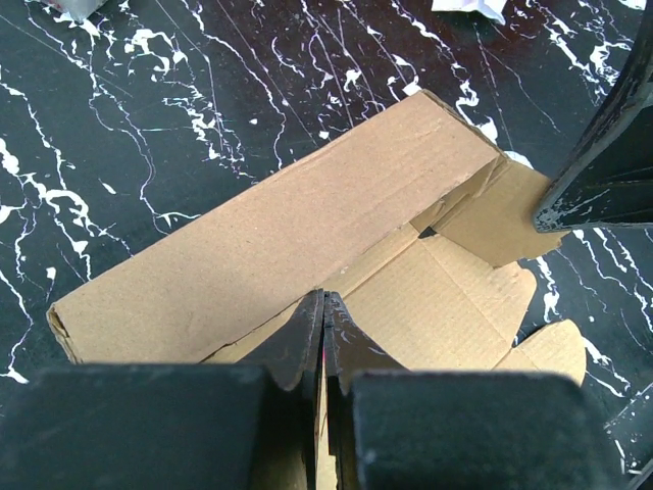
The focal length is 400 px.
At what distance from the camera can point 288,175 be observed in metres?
0.165

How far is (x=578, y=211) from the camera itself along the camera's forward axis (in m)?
0.181

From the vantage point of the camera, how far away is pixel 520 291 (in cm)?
26.0

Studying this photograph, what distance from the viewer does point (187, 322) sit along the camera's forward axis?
13.8 cm

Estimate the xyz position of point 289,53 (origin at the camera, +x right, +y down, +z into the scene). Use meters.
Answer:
(-0.029, -0.144, 0.292)

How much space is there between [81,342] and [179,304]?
0.034 m

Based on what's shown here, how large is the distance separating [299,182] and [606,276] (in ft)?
0.776

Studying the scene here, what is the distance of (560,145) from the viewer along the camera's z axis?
11.80 inches

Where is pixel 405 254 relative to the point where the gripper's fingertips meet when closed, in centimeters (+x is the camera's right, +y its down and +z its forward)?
(5.2, -1.5, 10.7)

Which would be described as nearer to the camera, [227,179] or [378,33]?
[227,179]

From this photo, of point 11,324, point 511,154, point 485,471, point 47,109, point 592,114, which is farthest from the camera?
point 592,114

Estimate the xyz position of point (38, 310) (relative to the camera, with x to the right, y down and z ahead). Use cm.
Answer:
(-16.2, 3.5, 22.0)

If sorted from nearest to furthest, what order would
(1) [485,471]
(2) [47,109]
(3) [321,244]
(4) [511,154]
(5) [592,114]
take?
(1) [485,471]
(3) [321,244]
(2) [47,109]
(4) [511,154]
(5) [592,114]

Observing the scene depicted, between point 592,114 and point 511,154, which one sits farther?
point 592,114

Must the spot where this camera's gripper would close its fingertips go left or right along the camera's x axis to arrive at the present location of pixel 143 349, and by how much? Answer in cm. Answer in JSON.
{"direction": "left", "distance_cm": 6.1}

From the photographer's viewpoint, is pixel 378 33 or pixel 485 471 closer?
pixel 485 471

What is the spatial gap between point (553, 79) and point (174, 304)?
33.4 centimetres

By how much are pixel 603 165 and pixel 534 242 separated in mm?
65

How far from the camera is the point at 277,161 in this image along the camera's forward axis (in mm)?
265

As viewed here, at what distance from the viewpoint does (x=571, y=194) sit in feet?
0.578

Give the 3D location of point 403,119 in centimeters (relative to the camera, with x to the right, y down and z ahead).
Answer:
(3.4, -5.8, 17.8)

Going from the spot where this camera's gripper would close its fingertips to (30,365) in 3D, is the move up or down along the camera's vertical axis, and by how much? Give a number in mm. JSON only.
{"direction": "down", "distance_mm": 44}

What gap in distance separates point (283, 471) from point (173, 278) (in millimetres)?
107

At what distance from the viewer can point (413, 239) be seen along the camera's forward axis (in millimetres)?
260

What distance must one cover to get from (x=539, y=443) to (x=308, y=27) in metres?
0.329

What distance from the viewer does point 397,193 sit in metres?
0.160

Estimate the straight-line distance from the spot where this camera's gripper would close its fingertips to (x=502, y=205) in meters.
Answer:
0.117
